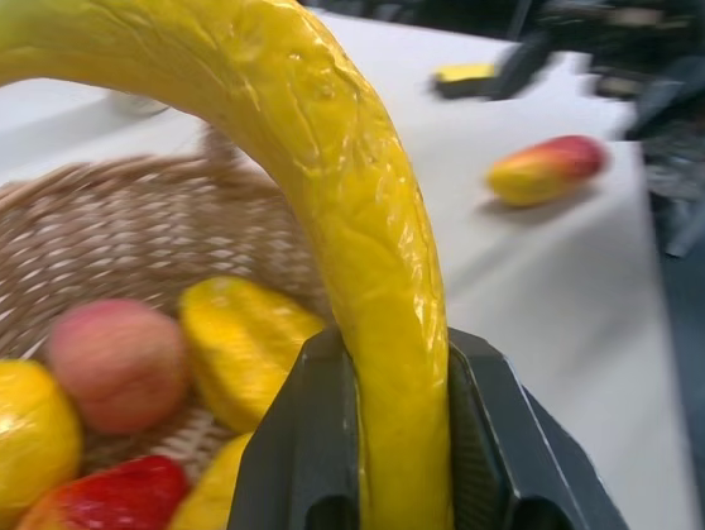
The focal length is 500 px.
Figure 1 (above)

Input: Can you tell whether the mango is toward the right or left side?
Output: left
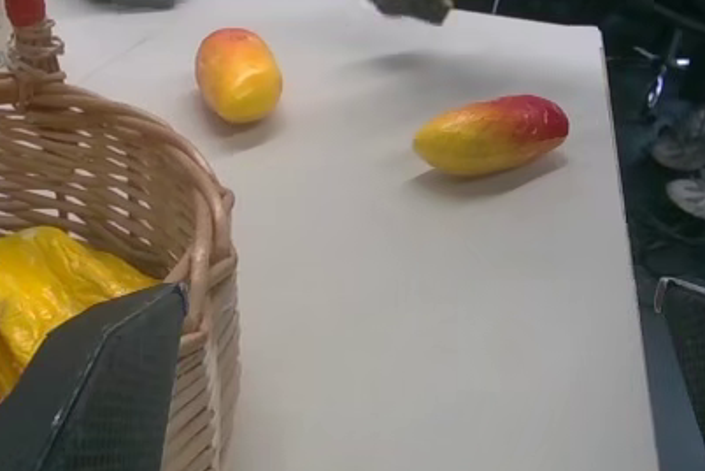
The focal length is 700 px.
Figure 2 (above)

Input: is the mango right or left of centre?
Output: right
